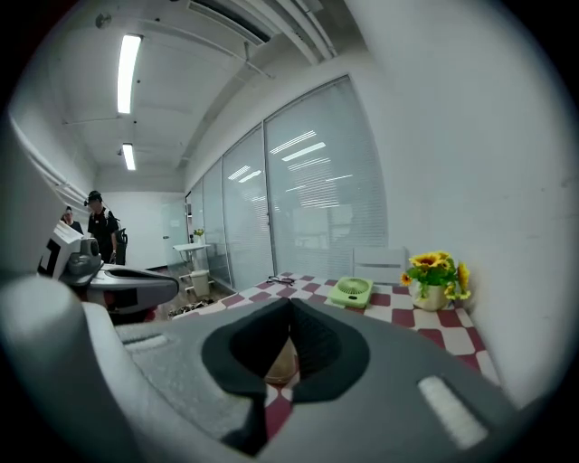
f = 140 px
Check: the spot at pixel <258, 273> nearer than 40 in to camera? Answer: no
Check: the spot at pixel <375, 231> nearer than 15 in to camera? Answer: no
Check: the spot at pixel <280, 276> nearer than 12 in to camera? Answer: no
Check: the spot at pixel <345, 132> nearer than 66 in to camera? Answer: yes
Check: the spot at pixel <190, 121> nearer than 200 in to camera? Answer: yes
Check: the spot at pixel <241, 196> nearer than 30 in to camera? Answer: no
